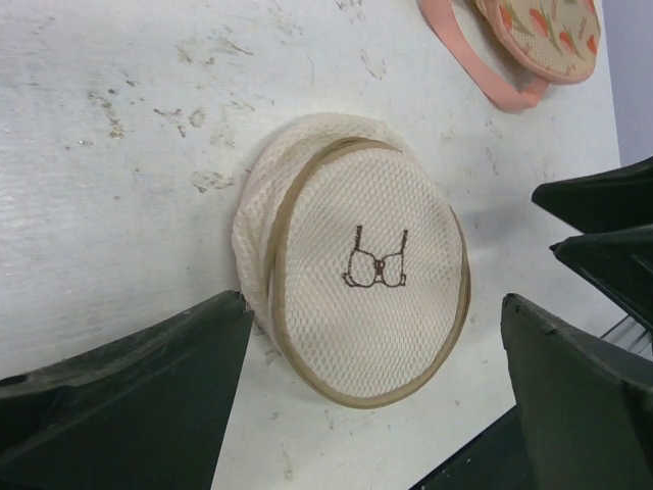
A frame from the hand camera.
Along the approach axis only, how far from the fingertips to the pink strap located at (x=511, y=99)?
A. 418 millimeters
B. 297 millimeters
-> B.
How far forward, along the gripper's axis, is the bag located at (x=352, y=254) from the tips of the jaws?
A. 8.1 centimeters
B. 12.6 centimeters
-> A.
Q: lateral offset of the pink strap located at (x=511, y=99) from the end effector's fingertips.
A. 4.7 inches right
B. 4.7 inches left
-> A.
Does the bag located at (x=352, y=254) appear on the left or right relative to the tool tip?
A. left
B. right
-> A.
